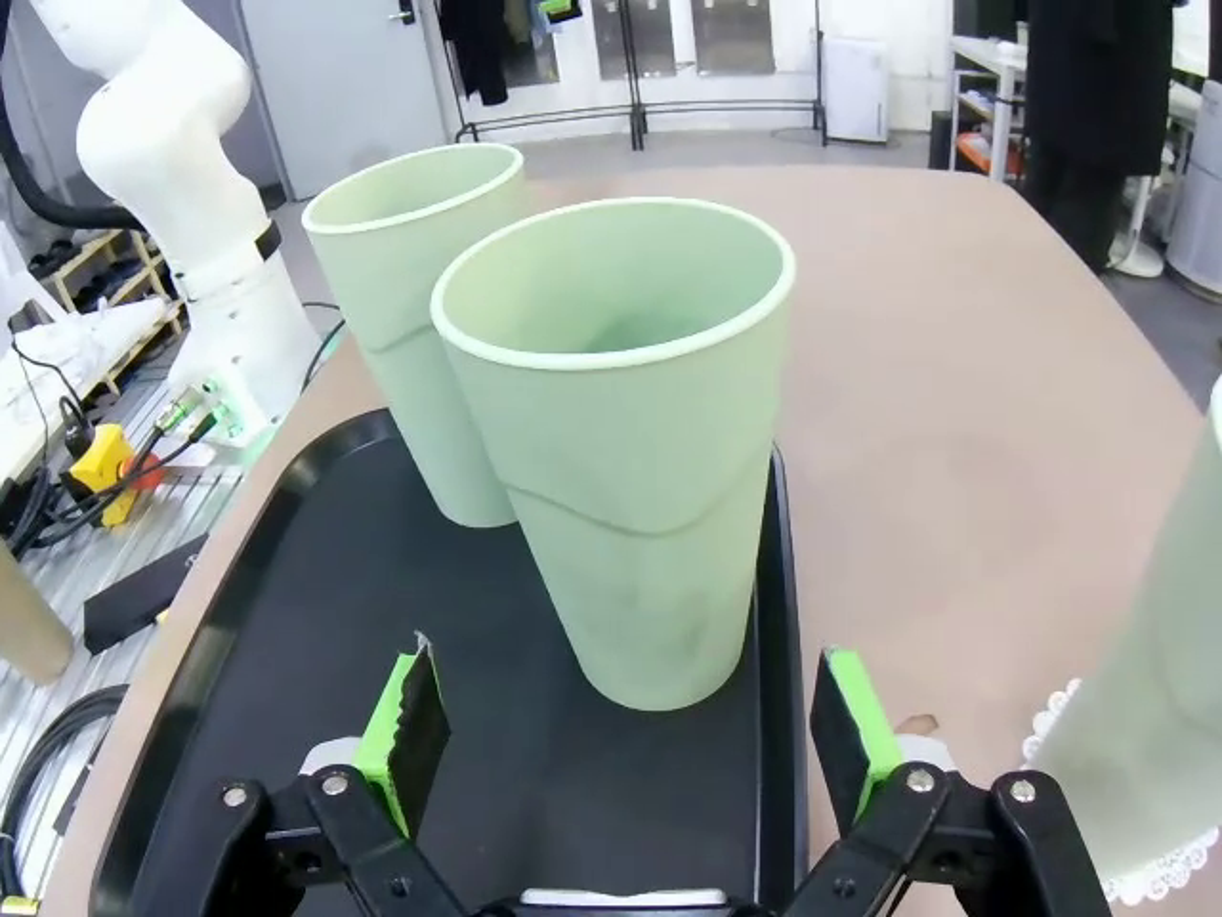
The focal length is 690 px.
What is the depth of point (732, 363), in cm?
13.7
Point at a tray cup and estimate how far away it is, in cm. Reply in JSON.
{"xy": [613, 329], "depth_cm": 21.3}
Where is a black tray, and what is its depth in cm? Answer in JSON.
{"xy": [562, 791], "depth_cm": 22.2}
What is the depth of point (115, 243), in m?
2.351
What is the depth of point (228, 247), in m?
0.531
